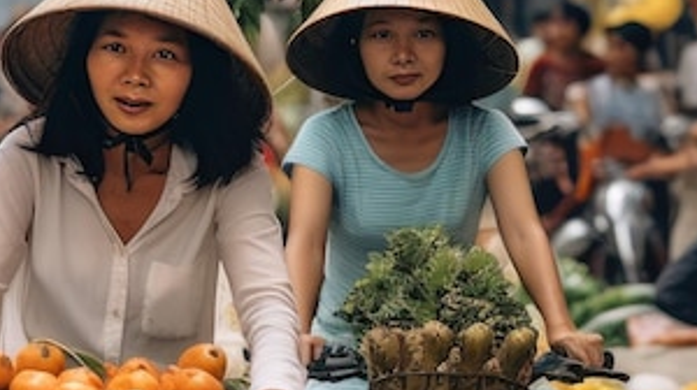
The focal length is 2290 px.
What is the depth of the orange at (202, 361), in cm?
398.7
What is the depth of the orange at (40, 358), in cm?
389.8
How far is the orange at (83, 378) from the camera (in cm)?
378.5
